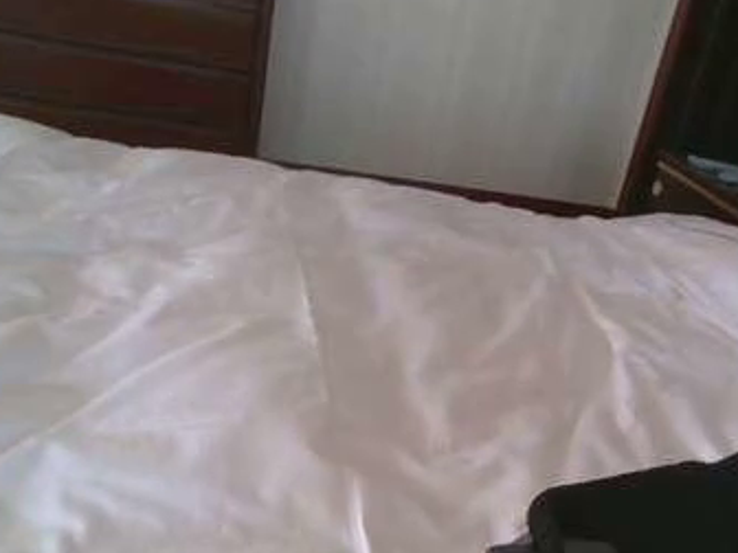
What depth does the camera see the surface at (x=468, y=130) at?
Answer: Somewhere near 11.1 feet.
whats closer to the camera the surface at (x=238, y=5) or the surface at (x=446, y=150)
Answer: Should be the surface at (x=238, y=5).
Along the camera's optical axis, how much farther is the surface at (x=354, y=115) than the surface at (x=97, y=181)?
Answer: Estimated 7.0 feet.
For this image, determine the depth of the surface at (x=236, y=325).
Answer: 2.7 feet from the camera.
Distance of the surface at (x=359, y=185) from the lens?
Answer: Roughly 4.4 feet from the viewpoint.
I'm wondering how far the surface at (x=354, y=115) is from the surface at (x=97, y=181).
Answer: About 7.3 feet.
